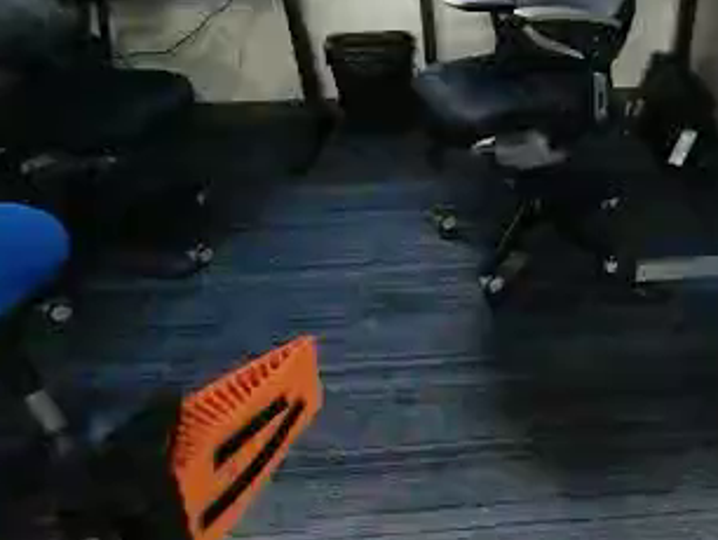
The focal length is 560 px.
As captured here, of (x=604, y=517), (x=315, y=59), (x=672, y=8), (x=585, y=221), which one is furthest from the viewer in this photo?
(x=315, y=59)

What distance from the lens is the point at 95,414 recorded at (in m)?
1.41

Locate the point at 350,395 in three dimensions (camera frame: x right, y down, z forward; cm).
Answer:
(-1.0, 29.4, 140.9)

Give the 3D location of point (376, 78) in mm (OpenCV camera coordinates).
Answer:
(74, -829, 2438)

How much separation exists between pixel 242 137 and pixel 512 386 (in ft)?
6.11

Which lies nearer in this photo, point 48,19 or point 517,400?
point 517,400

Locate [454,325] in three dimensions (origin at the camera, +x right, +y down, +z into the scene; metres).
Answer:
(0.254, 0.149, 1.515)

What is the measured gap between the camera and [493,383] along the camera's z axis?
1336 millimetres

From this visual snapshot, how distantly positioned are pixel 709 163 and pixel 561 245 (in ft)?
2.74

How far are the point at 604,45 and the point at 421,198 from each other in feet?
3.27

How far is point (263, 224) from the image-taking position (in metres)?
2.10

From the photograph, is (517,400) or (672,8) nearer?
(517,400)

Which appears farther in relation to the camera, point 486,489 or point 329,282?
point 329,282

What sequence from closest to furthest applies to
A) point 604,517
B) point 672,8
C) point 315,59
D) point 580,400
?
1. point 604,517
2. point 580,400
3. point 672,8
4. point 315,59

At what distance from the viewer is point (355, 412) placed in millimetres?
1367

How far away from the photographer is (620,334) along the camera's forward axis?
1.35m

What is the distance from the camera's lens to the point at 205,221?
217.0cm

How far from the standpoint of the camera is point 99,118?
1.65 meters

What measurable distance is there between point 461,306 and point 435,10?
150.8cm

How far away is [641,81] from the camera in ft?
7.73

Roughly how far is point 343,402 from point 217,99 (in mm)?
1991

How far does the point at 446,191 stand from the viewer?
81.40 inches

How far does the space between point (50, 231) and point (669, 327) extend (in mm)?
1337
